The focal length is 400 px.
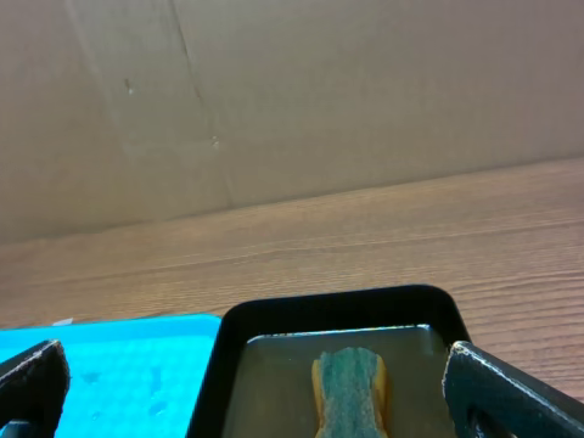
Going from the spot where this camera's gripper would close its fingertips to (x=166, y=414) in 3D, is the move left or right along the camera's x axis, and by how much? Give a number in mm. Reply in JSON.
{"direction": "left", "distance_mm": 92}

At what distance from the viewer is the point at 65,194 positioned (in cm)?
67.1

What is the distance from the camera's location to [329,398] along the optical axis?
0.26 metres

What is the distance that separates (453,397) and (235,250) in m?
0.45

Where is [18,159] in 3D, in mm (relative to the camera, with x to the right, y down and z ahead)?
(-480, -104, 646)

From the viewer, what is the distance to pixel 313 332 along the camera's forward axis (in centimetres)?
35.7

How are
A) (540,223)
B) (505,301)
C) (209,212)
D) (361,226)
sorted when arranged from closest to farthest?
(505,301)
(540,223)
(361,226)
(209,212)

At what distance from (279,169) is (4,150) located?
483 mm

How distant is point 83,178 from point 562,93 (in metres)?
0.73

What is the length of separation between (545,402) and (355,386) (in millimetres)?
216

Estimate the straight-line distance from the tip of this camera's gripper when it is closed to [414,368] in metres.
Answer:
0.25

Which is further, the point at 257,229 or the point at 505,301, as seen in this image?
the point at 257,229

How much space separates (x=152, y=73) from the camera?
0.56 metres

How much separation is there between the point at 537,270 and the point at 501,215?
11.1 centimetres

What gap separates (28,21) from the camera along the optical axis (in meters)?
0.53

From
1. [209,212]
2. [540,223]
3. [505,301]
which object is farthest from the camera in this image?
[209,212]

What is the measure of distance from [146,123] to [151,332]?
342 mm

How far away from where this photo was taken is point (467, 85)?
0.55m

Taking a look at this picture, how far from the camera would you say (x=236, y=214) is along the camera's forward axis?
2.081 feet

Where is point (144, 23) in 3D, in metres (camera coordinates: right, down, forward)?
(-0.204, -0.270, 0.524)

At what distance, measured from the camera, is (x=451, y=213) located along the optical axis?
1.677 ft

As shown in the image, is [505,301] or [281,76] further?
[281,76]

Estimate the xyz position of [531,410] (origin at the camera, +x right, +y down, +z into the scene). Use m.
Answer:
(0.040, 0.032, 0.070)

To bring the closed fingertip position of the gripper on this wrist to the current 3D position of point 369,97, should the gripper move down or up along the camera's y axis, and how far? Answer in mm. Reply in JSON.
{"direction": "up", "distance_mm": 203}

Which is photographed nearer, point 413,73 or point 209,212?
point 413,73

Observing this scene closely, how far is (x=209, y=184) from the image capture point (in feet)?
2.10

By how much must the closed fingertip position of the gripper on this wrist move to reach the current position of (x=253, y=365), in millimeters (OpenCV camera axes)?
(-24, 90, 240)
